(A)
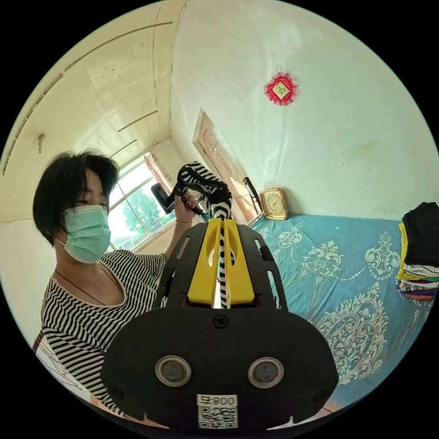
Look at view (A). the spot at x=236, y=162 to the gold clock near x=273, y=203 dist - 0.8 m.
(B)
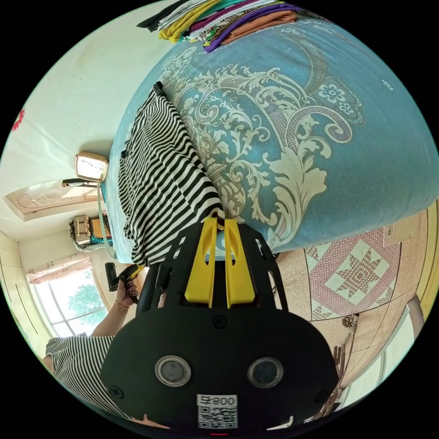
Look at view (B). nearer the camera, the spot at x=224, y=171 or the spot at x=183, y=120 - The spot at x=224, y=171.
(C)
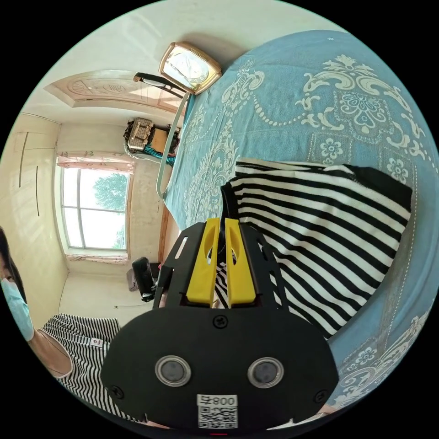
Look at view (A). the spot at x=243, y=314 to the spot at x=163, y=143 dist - 3.9 m.
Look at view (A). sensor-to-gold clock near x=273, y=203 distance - 1.2 m.
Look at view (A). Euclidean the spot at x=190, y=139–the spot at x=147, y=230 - 2.5 m.
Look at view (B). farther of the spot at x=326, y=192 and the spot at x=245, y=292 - The spot at x=326, y=192.
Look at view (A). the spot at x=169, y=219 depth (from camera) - 3.2 m.
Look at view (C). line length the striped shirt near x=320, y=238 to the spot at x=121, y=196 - 3.3 m.
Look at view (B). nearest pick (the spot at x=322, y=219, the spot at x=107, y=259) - The spot at x=322, y=219.
